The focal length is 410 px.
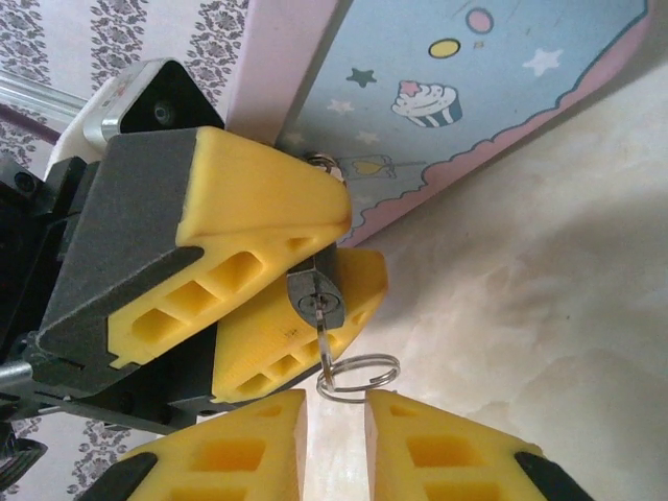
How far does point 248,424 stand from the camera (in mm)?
73

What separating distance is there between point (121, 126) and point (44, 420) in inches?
27.39

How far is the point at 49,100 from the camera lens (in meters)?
0.738

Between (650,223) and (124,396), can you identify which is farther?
(124,396)

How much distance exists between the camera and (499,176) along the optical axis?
5.56 inches

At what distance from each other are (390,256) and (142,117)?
0.116 m

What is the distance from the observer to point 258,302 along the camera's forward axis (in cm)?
12.6

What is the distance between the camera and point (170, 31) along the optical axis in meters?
0.598

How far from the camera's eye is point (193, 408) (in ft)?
0.432

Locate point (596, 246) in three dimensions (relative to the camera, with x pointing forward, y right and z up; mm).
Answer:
(105, 68, 2)

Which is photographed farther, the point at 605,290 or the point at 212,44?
the point at 212,44

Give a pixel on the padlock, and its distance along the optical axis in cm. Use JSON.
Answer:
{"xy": [313, 301], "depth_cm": 10.8}

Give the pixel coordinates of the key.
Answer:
[326,350]

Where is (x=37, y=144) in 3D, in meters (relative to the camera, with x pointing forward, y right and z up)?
(0.728, -0.533, 0.198)

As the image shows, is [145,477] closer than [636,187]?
Yes

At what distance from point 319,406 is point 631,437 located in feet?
0.485

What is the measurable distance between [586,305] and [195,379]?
0.113 meters

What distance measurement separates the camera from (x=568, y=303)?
0.355 feet

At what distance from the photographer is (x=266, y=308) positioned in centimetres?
12.4
